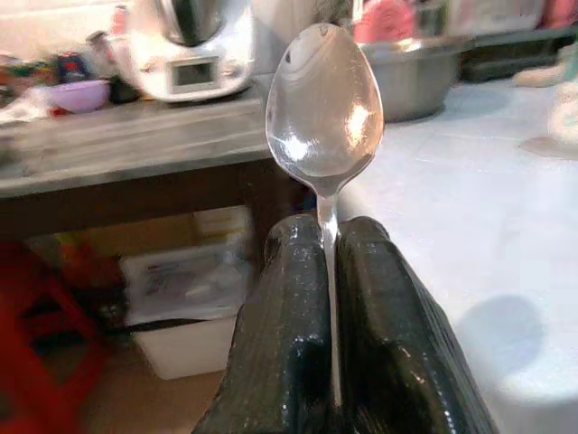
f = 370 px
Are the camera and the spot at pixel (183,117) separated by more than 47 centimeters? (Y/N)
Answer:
Y
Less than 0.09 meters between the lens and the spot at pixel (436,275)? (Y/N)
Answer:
N
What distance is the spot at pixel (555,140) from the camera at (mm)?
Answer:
399 millimeters
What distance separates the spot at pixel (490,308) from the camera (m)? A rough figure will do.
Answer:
0.19 meters
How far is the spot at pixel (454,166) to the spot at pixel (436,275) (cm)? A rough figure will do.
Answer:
19 centimeters
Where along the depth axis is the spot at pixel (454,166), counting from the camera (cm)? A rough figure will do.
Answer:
37 centimeters
